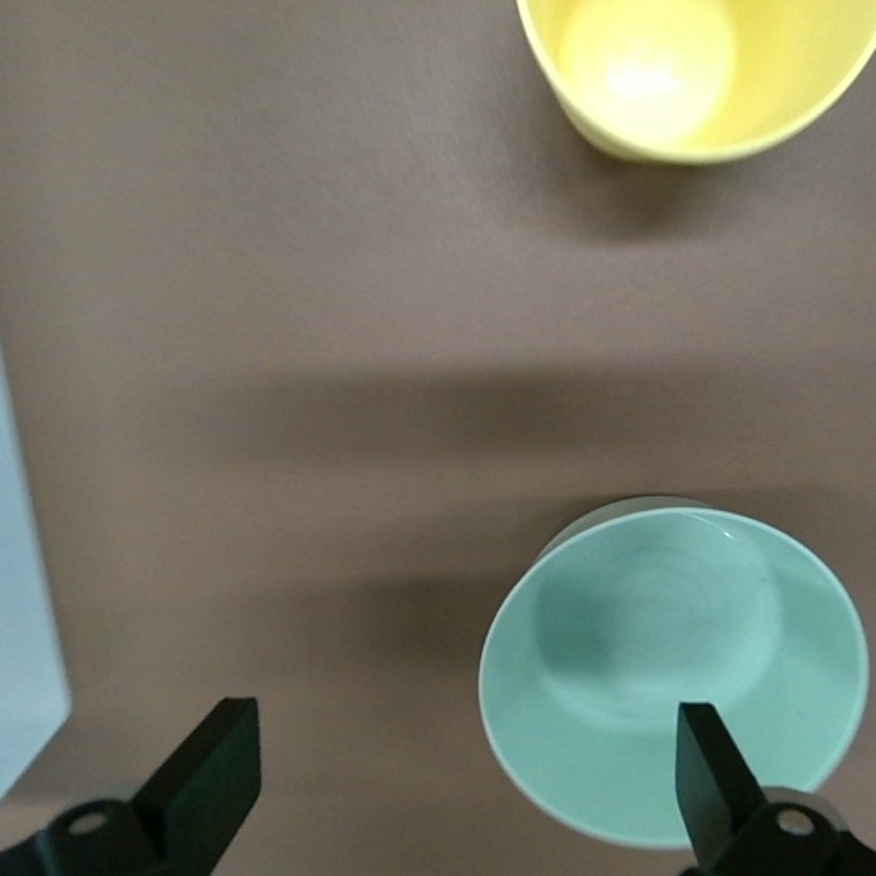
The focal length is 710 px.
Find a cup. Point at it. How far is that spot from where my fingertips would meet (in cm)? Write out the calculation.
Where the fingertips would meet: pixel (472, 713), depth ≈ 16.4 cm
Cup: pixel (663, 603), depth ≈ 26.1 cm
Forward = object depth − fingertip depth = 26.1 − 16.4 = 9.7 cm
Right of the fingertips ≈ 6.4 cm
Down from the fingertips ≈ -0.4 cm
Straight-line distance = √(forward² + right² + down²) = √(9.7² + 6.4² + (-0.4)²) = 11.6 cm
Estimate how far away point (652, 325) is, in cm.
23.3
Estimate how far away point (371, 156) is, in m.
0.220
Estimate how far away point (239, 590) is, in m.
0.262
